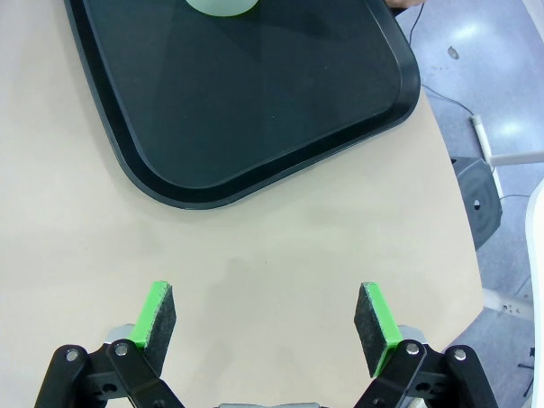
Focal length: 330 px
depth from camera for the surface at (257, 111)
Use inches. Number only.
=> 9.4
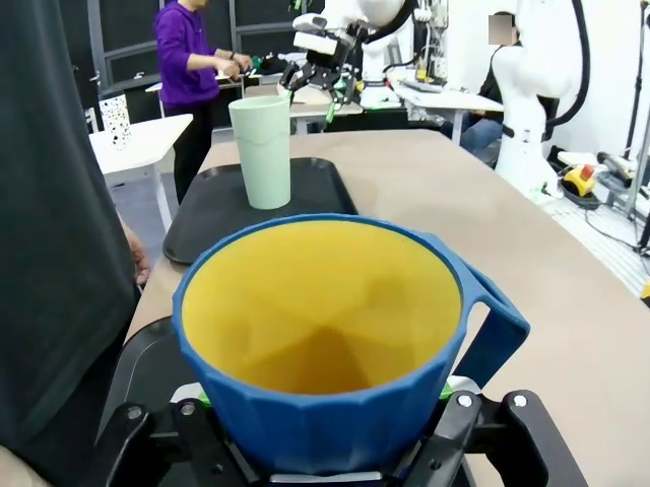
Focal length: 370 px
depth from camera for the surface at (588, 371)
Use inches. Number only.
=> 10.2
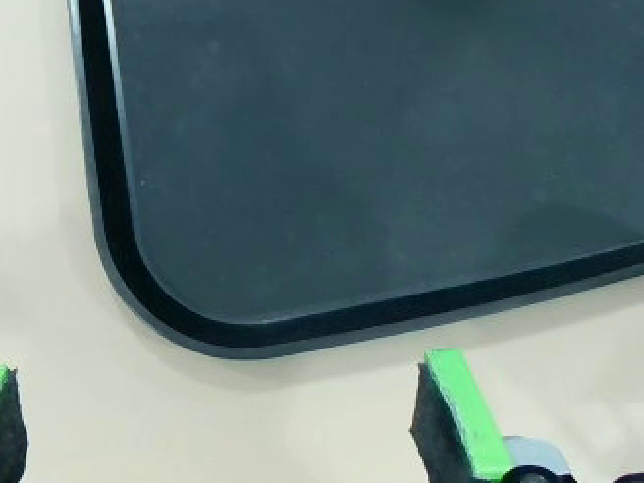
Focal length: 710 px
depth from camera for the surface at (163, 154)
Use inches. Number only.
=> 10.9
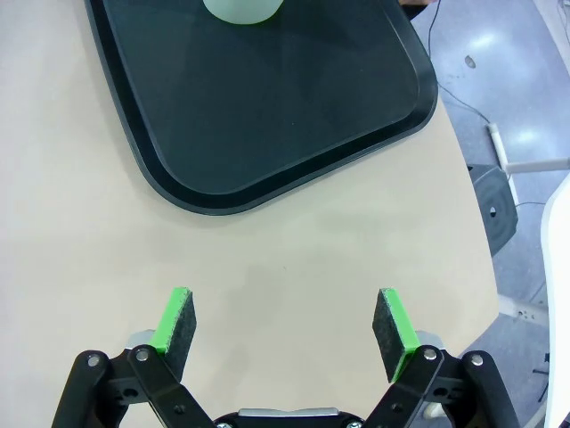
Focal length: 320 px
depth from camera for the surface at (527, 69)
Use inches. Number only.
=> 61.0
